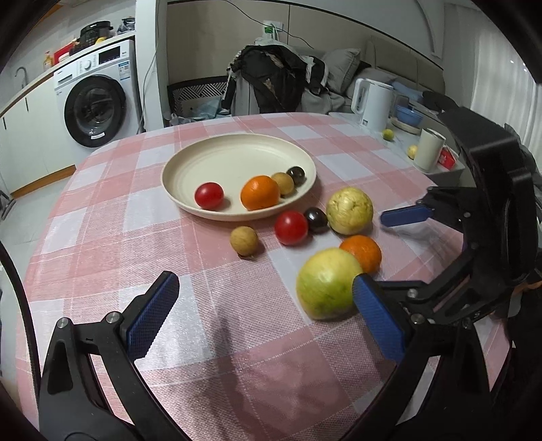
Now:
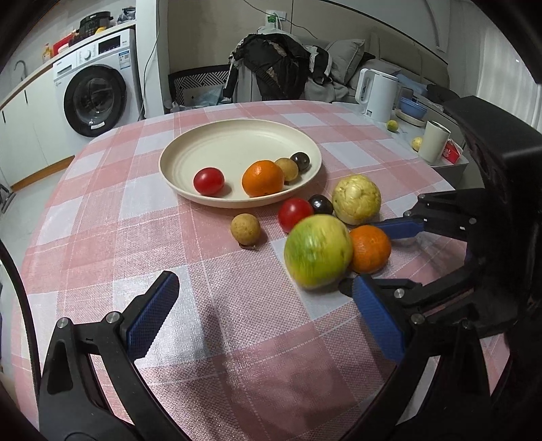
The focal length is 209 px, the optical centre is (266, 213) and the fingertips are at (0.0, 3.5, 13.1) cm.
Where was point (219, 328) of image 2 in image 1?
[220, 332]
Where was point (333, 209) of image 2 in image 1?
[328, 220]
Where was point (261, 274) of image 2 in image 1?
[258, 282]
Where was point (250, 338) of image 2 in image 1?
[249, 341]
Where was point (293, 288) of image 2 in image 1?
[289, 295]
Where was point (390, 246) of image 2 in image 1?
[380, 254]
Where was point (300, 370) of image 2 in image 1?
[297, 371]
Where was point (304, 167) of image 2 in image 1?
[299, 180]
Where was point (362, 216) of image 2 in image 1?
[355, 226]
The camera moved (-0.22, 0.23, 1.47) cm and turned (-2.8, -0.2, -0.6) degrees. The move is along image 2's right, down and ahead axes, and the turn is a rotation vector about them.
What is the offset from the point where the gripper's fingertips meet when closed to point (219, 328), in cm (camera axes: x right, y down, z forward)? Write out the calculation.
Same point in image 1: (220, 332)
Lens distortion: too large to triangulate
Depth: about 15.1 cm
Right of the camera: about -3.9 cm
Down from the camera: about 9.5 cm
Offset = (right, down, depth) - fingertips = (-3.9, 9.5, 15.1) - (0.0, 3.5, 13.1) = (-3.9, 6.0, 2.0) cm
Would closing now pinch that exact spot? no
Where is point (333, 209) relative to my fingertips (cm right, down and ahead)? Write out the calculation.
Same point in image 1: (328, 220)
Lens distortion: small
Corrected for the turn = (328, 220) rotated by (2.8, 0.2, 0.6) degrees = (329, 210)
Parallax in x = 329 - 333 = -4 px, too small to triangulate
Depth: about 23.2 cm
Right of the camera: about 7.8 cm
Down from the camera: about -0.5 cm
Offset = (right, down, depth) - fingertips = (7.8, -0.5, 23.2) - (0.0, 3.5, 13.1) = (7.8, -4.0, 10.1) cm
Would closing now pinch that exact spot? no
